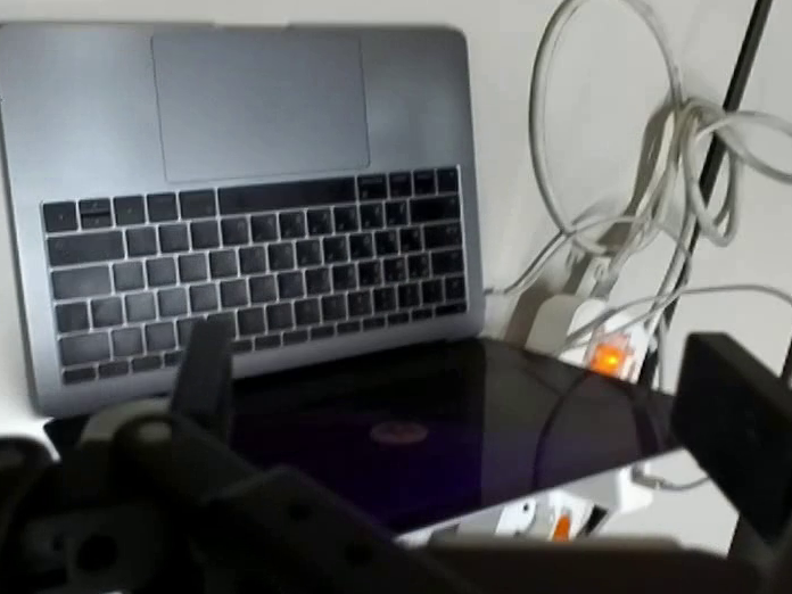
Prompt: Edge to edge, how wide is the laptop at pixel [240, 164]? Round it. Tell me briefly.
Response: Maybe 21 centimeters.

